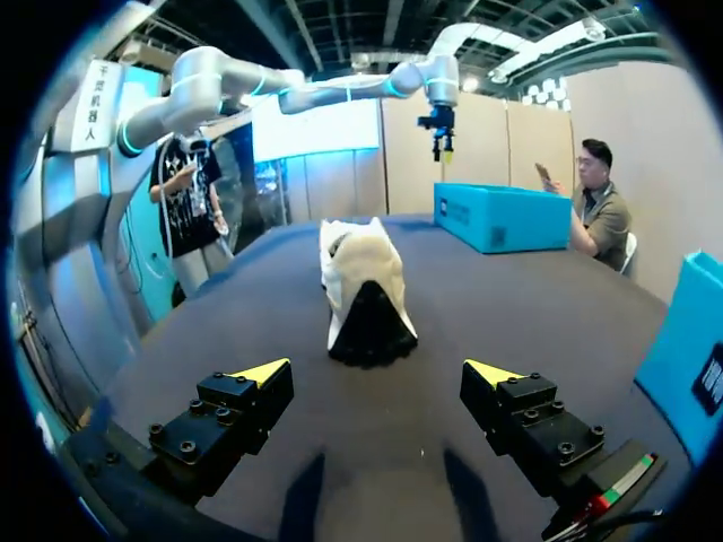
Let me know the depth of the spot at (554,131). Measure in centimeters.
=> about 172.3 cm
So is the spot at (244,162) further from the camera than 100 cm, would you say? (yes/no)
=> yes
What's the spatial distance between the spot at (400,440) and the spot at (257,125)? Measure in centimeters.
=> about 218.0 cm
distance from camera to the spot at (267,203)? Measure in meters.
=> about 2.112 m
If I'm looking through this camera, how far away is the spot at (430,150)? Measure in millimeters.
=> about 1998 mm
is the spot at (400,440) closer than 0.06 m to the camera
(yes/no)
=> no
